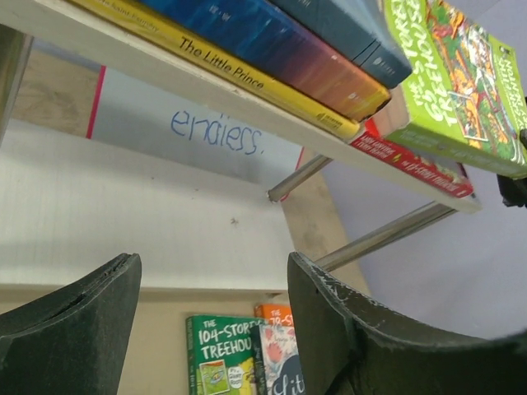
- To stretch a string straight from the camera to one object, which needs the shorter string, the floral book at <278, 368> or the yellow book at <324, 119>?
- The yellow book.
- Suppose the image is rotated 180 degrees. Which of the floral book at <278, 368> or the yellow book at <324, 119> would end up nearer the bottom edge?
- The yellow book.
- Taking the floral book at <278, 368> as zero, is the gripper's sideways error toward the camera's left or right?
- Left.
